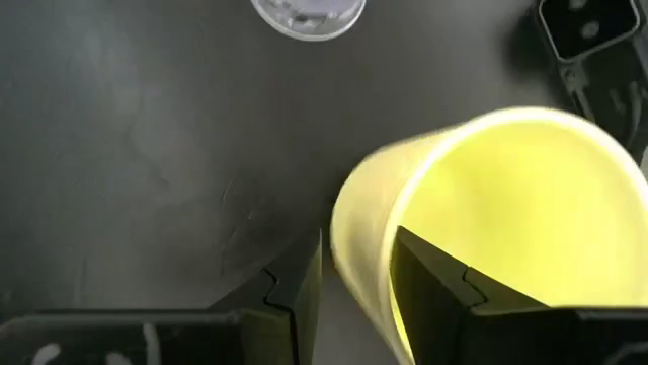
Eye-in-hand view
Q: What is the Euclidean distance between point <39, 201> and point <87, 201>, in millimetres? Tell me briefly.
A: In the real scene, point <39, 201> and point <87, 201> are separated by 18 millimetres, point to point.
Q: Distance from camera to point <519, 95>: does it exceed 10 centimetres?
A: Yes.
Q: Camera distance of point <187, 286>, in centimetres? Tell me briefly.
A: Point <187, 286> has a depth from the camera of 15.4 centimetres.
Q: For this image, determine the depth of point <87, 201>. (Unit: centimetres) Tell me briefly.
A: The z-distance from the camera to point <87, 201> is 14.7 centimetres.
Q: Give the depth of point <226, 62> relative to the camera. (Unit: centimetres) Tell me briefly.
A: From the lens, point <226, 62> is about 16.6 centimetres away.
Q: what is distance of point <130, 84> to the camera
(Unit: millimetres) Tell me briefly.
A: The camera is separated from point <130, 84> by 155 millimetres.
